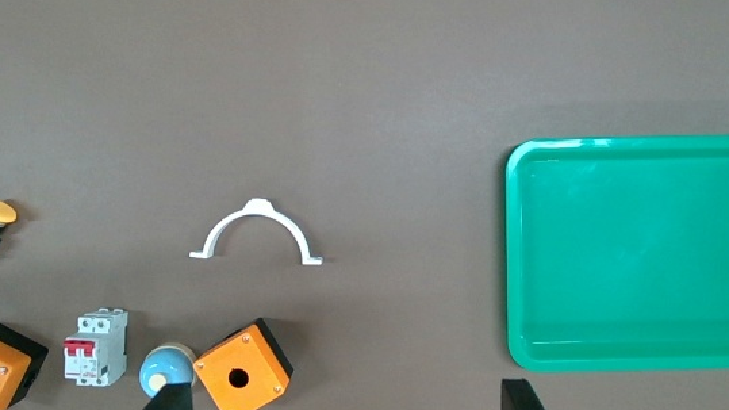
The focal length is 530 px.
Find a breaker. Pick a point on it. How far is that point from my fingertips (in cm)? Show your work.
Where the fingertips would meet: at (347, 390), depth ≈ 16.4 cm
Breaker: at (95, 352), depth ≈ 55.5 cm
Forward = object depth − fingertip depth = 55.5 − 16.4 = 39.1 cm
Right of the fingertips ≈ -29.5 cm
Down from the fingertips ≈ 10.3 cm
Total distance = √(forward² + right² + down²) = √(39.1² + (-29.5)² + 10.3²) = 50.1 cm
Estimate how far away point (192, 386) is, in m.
0.62
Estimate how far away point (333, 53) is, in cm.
60.8
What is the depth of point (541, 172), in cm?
61.1
